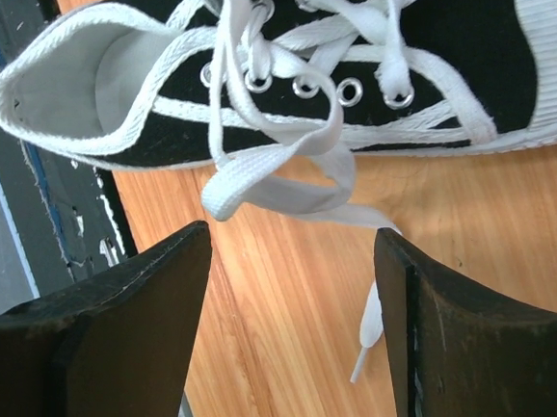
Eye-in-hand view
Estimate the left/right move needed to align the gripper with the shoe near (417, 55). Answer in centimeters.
3.8 centimeters right

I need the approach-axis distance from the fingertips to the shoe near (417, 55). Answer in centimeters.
2.5 centimeters

